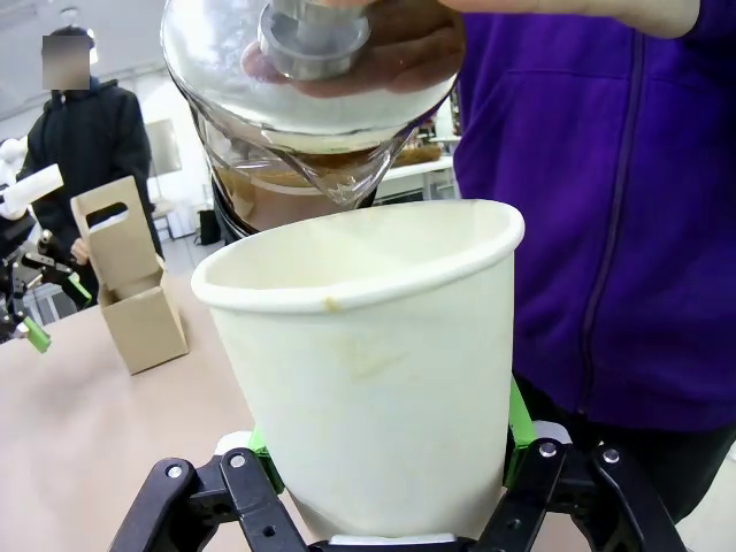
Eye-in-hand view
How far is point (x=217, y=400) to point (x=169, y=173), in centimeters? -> 611.4
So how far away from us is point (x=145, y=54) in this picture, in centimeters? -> 425.2
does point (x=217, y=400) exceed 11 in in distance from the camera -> Yes.
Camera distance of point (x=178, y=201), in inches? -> 219.0
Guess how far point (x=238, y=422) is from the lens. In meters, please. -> 0.349
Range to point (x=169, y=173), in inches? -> 218.7
